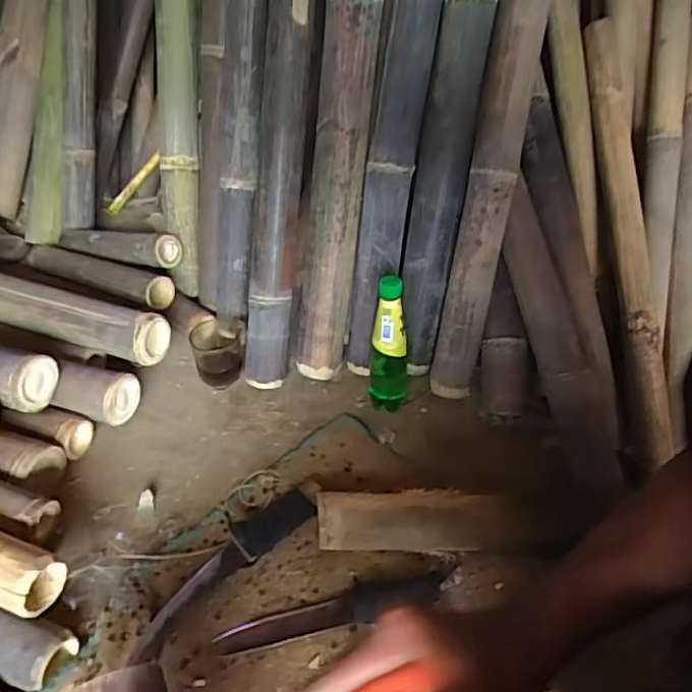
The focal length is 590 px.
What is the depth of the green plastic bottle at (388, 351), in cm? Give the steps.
Edges: (393, 274), (389, 411)
True span ≈ 19.4 cm
Span in the image = √((393 − 389)² + (411 − 274)²) = 137 px
Distance from the camera = focal length × true span ÷ span in the image = 590 × 19.4 ÷ 137 = 83.5 cm
